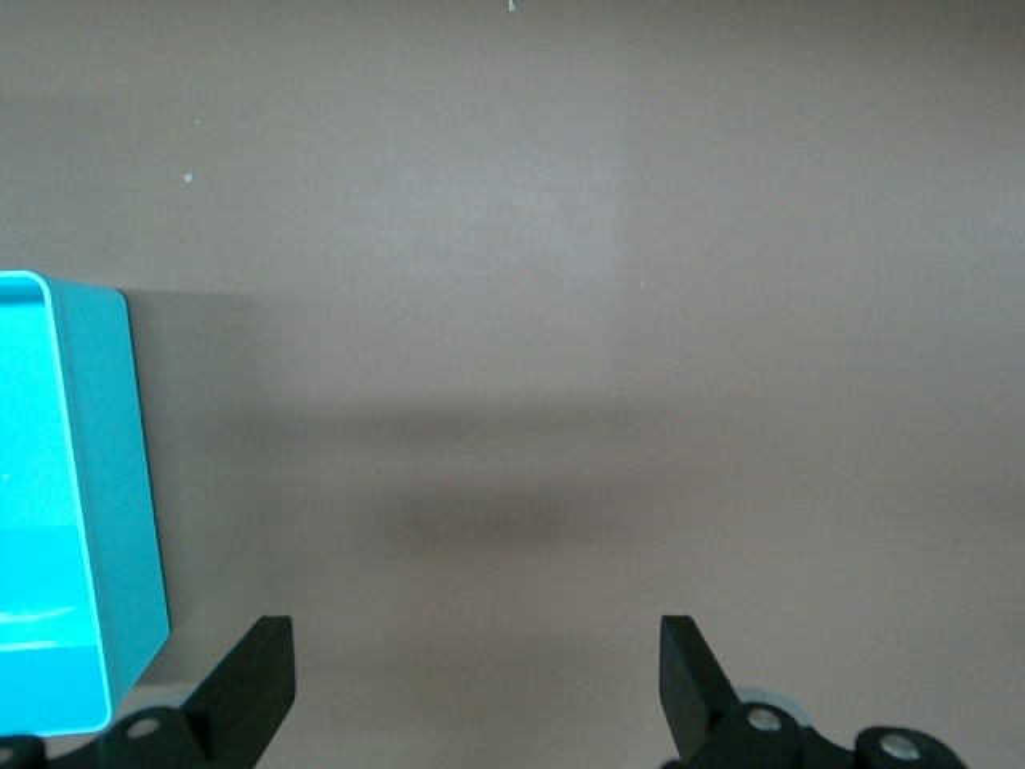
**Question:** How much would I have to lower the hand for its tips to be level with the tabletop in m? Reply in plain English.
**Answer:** I'd estimate 0.350 m.

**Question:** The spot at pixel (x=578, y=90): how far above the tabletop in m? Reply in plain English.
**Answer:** Its height is 0.000 m.

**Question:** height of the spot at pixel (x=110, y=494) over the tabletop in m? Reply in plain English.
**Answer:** It's 0.062 m up.

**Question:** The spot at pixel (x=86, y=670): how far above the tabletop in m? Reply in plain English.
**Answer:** Its height is 0.049 m.

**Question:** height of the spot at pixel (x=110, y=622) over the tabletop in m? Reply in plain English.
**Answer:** It's 0.085 m up.

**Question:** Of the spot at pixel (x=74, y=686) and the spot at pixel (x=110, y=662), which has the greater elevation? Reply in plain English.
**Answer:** The spot at pixel (x=110, y=662) is higher.

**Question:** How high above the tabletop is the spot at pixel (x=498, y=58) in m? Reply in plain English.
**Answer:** It's 0.000 m up.

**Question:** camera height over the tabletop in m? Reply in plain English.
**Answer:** The camera is at 0.499 m.

